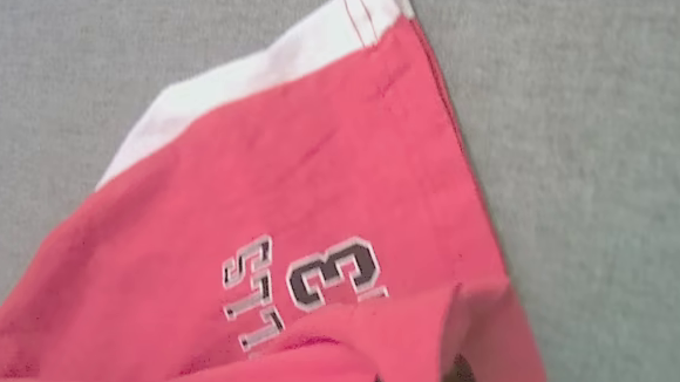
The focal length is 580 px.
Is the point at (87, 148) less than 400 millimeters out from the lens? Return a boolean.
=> True
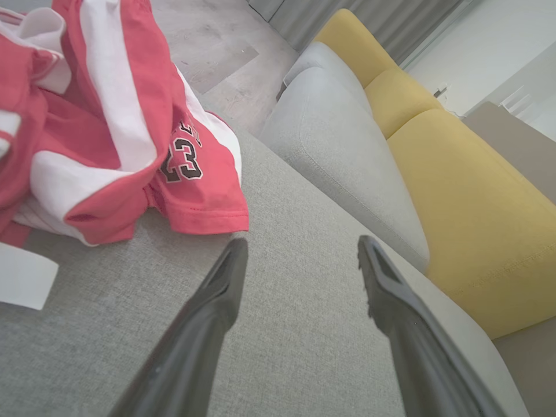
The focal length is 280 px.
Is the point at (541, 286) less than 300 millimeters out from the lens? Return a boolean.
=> False
